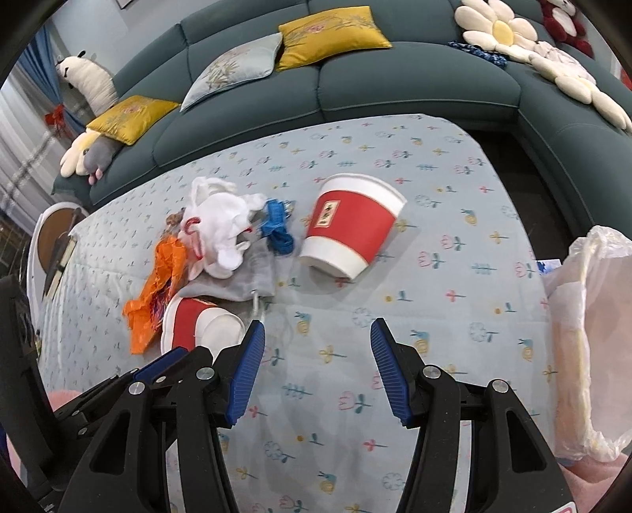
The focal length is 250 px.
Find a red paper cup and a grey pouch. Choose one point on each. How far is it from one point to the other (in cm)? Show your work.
Red paper cup: pixel (356, 210), depth ≈ 19.5 cm
Grey pouch: pixel (257, 271), depth ≈ 22.5 cm
Difference in the image plane ≈ 10.1 cm
Depth difference = 22.5 - 19.5 = 3.0 cm
Straight-line distance = √(difference in the image plane² + depth difference²) = √(10.1² + 3.0²) = 10.5 cm
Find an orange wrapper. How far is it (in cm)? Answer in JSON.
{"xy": [143, 312], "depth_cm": 23.4}
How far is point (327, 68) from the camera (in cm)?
62.8
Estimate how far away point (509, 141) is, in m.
0.76
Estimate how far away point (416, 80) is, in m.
0.52
